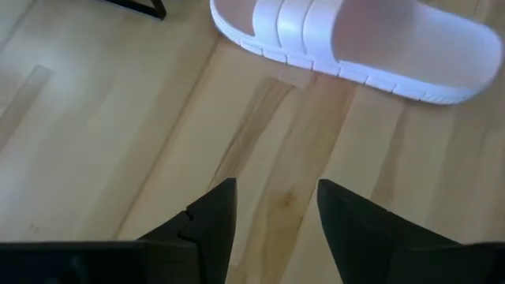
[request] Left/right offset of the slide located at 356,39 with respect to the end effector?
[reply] About 0.083 m to the right.
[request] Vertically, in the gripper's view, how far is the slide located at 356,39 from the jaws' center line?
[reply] 0.066 m up in the wrist view.
